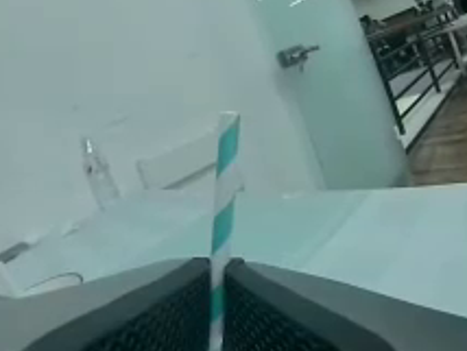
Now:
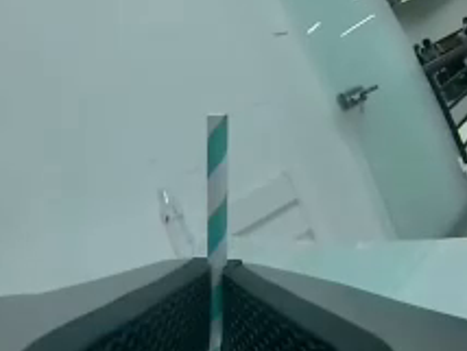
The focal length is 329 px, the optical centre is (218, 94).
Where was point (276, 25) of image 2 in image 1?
out of view
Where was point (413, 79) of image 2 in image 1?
[356, 45]
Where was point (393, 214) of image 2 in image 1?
[326, 170]
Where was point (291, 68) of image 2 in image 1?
[232, 21]
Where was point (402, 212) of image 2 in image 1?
[335, 169]
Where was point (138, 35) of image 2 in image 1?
out of view
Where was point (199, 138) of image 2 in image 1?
[129, 86]
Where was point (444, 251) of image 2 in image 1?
[378, 201]
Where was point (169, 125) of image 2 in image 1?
[96, 70]
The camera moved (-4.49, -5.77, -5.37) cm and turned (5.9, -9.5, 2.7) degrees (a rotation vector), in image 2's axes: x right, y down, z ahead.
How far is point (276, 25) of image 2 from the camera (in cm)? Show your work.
In image 1: out of view, so can't triangulate
Depth by eye ~ 145.3 cm
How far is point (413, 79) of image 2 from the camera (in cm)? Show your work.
In image 1: (356, 45)
Lens distortion: too large to triangulate
Depth by eye ~ 167.8 cm
